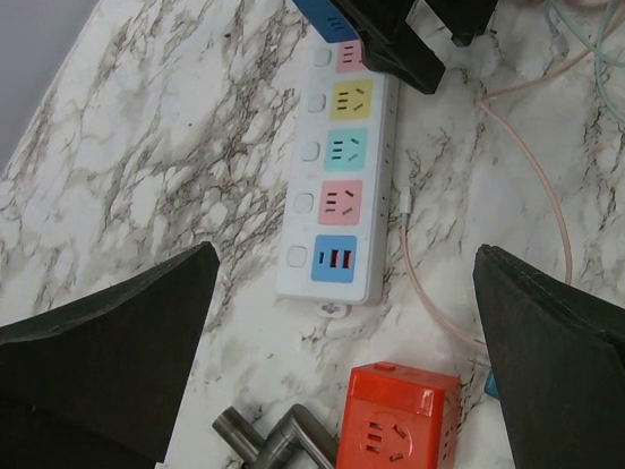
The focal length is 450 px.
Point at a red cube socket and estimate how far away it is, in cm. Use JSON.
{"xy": [401, 409], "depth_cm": 25.1}
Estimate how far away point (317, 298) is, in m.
0.326
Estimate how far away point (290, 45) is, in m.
0.430
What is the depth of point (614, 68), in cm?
31.0
